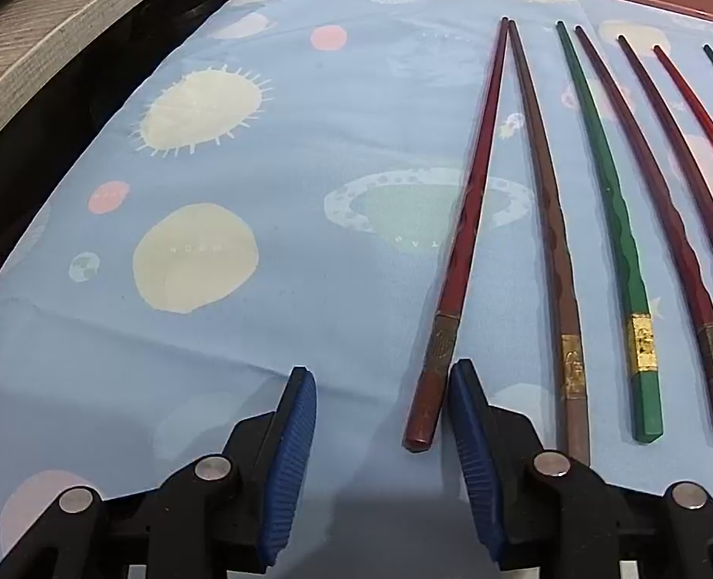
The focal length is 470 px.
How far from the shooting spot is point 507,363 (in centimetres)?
12.8

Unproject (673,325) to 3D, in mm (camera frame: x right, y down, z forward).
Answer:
(102, 13, 127)

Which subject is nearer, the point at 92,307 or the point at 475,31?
the point at 92,307

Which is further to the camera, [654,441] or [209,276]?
[209,276]

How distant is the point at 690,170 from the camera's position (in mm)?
159

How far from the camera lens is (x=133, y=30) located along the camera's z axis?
1.396 feet

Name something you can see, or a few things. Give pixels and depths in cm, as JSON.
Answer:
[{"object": "blue patterned tablecloth", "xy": [300, 125], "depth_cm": 19.1}]

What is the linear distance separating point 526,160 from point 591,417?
101mm

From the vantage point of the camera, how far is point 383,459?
117mm

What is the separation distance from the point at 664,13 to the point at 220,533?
0.388 metres

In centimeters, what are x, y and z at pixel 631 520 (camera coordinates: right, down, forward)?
(4.6, 4.1, 6.4)

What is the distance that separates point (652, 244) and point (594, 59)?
4.98 inches

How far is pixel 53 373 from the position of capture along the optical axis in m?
0.136

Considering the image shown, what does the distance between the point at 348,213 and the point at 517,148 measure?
0.242 feet

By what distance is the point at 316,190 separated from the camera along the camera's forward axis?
0.170m

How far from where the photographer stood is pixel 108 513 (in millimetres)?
69

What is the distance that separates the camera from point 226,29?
0.250m

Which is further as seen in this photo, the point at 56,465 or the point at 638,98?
the point at 638,98
